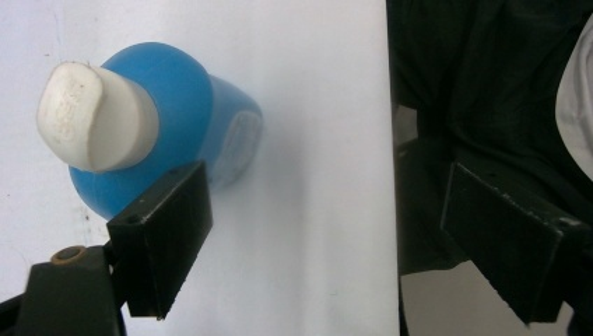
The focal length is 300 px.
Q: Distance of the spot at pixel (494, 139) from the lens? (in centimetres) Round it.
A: 37 cm
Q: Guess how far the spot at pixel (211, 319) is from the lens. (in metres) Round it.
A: 0.30 m
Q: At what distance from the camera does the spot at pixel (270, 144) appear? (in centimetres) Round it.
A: 28 cm
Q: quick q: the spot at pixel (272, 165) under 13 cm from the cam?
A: No
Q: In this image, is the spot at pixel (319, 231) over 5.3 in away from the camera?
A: Yes
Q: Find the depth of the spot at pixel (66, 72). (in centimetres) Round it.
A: 8 cm
